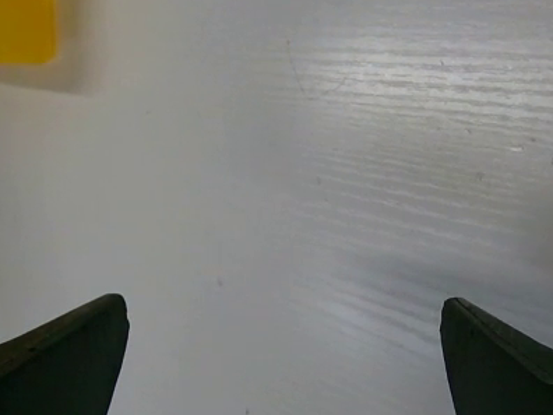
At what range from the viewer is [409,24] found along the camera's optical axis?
0.575 ft

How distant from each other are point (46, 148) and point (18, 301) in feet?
0.394

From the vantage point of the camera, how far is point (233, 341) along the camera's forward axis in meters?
0.249

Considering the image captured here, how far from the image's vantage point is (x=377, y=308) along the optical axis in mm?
197

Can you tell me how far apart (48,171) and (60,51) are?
7.0 cm

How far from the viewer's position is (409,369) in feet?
0.631

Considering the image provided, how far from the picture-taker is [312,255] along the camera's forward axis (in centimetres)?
21.3

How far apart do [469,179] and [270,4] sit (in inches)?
3.93

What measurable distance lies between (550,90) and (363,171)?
0.066m

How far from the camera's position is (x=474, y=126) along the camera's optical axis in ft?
0.546

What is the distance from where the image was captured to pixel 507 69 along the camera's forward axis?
158 mm

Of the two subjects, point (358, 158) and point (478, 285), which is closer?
point (478, 285)

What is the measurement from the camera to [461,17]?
6.47 inches

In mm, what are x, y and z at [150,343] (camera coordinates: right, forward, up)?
(-67, 290, -72)

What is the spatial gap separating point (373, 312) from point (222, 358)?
0.089m

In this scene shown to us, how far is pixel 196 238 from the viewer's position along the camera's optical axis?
0.835 feet

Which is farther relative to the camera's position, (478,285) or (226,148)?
(226,148)

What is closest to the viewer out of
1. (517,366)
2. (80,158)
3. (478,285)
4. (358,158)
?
(517,366)

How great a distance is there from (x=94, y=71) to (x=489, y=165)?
0.205 metres

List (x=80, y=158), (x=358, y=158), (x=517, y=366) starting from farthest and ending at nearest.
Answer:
(x=80, y=158)
(x=358, y=158)
(x=517, y=366)

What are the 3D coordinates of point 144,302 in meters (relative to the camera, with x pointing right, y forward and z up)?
(-0.069, 0.288, -0.050)

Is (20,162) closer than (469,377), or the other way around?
(469,377)

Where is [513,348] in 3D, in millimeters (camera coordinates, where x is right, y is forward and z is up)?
(44, 99, -26)
